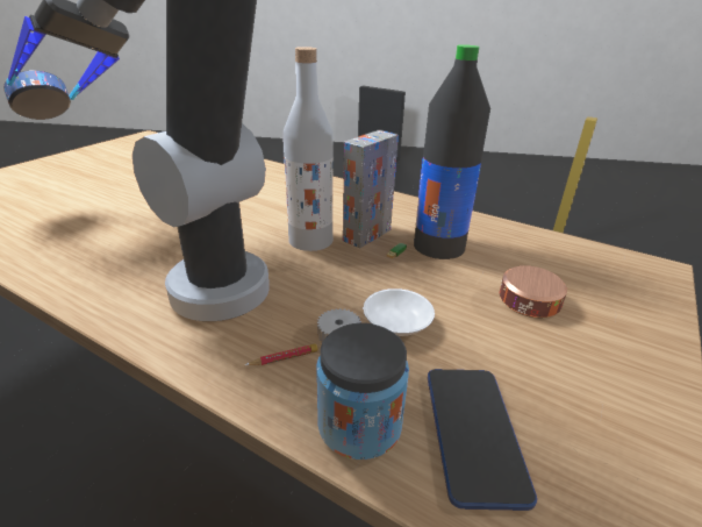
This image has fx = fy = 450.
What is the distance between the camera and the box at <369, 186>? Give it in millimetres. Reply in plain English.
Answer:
Estimated at 703 millimetres.
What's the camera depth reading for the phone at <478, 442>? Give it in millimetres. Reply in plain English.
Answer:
The depth is 424 millimetres.
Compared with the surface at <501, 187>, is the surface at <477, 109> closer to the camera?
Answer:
Yes
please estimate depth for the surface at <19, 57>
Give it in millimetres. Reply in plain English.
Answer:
Estimated at 642 millimetres.
